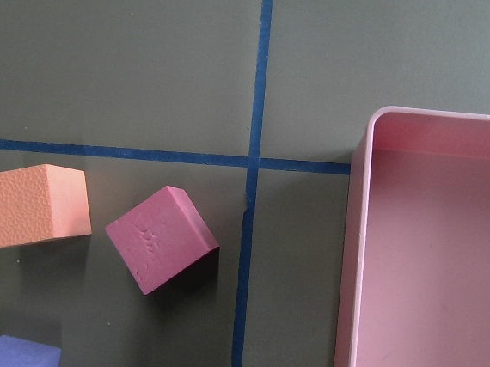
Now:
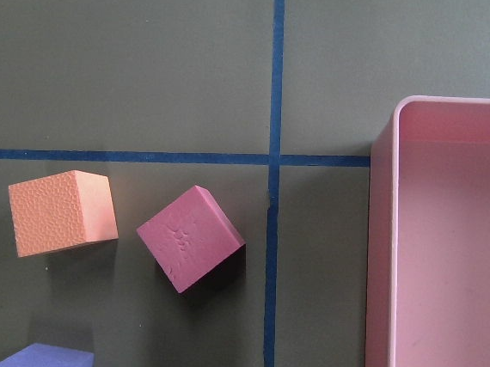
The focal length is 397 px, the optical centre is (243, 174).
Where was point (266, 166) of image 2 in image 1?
[245, 168]
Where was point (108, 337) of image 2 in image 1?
[76, 333]
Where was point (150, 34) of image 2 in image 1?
[135, 28]
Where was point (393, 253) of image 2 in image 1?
[359, 267]
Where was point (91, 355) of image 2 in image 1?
[58, 350]
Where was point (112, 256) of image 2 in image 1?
[84, 252]
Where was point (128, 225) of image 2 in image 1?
[102, 221]
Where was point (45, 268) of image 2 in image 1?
[17, 260]
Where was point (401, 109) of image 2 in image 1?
[377, 119]
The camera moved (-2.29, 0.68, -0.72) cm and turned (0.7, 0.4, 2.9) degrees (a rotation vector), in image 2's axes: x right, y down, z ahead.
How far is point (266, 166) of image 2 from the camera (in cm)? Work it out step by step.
Same point in image 1: (245, 168)
Lens distortion: small
With the camera's turn undone = (245, 168) rotated by (-0.7, -0.4, -2.9) degrees = (242, 173)
Disparity in x = 242 − 266 = -24 px
Pixels from centre = 242 − 243 = -1 px
Depth = (focal length × move right − pixels from centre × move ahead) ÷ disparity = (397 × (-2.29) − (-1) × (-0.72)) ÷ (-24) = (-909.13 − 0.72) ÷ (-24) = -909.85 ÷ (-24) = 37.9 cm
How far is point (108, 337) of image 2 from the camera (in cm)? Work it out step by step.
Same point in image 1: (76, 333)
Lens distortion: small
With the camera's turn undone = (76, 333) rotated by (-0.7, -0.4, -2.9) degrees = (80, 348)
Disparity in x = 80 − 108 = -28 px
Pixels from centre = 80 − 243 = -163 px
Depth = (focal length × move right − pixels from centre × move ahead) ÷ disparity = (397 × (-2.29) − (-163) × (-0.72)) ÷ (-28) = (-909.13 − 117.36) ÷ (-28) = -1026.49 ÷ (-28) = 36.7 cm
